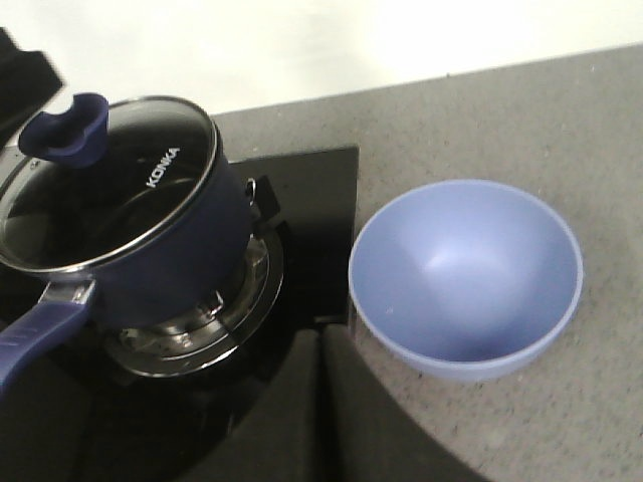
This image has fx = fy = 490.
camera to the spot at column 334, row 23 longer than camera to the spot at column 320, row 275?
Yes
Determine the distance from the spot at column 320, row 275 to the spot at column 188, row 41. Measure in centimetres. Round it.
32
What is the distance between the camera and the spot at column 295, row 38 (centimetres)? Round it.
55
Please tell me the depth of the spot at column 405, row 219 as seen from the camera. Measure in centimetres. Round it.
38
I want to know how far the spot at column 568, row 388 is from the camera. Measure in centimetres. Round it.
33
